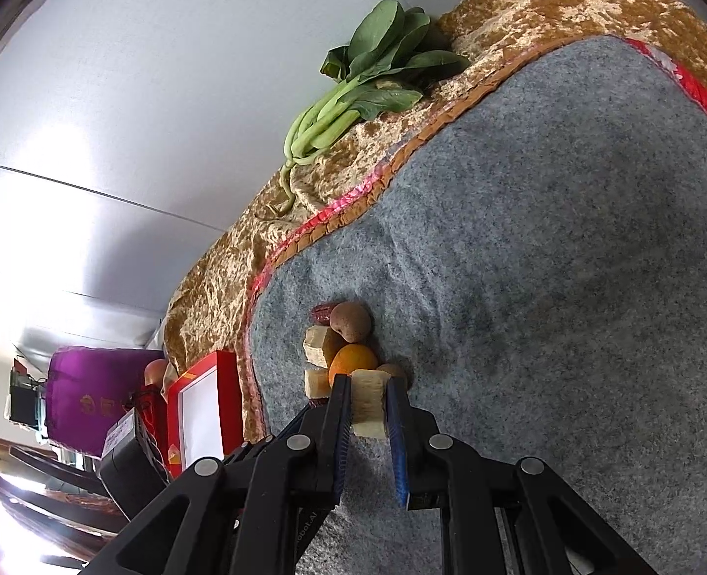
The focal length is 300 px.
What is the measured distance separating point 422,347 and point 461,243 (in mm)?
60

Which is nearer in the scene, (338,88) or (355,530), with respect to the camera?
(355,530)

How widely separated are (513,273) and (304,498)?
0.405ft

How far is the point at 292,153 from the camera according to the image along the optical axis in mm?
290

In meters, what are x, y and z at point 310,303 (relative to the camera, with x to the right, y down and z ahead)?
(-0.034, 0.012, 0.235)

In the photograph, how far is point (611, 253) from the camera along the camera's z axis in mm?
93

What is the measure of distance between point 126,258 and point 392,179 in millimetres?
502

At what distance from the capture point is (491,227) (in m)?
0.13

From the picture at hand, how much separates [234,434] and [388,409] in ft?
0.81

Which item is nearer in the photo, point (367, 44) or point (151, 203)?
point (367, 44)

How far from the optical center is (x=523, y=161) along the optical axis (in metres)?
0.12

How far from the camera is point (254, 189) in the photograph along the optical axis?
363 mm

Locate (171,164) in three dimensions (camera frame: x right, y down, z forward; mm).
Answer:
(-219, -150, 295)

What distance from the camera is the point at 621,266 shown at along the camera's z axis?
0.09m

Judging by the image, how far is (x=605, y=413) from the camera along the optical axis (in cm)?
8.0

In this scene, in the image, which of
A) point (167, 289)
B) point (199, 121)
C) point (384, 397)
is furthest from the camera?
point (167, 289)

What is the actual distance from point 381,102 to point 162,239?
0.39 meters

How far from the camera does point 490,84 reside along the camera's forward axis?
0.13 m

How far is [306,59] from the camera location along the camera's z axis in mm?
219

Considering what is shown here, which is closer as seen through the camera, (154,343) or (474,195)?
(474,195)

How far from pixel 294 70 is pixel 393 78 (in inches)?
4.63

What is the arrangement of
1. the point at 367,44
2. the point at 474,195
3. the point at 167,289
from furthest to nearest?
the point at 167,289 → the point at 367,44 → the point at 474,195

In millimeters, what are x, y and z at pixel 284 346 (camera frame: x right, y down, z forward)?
(-57, 48, 243)
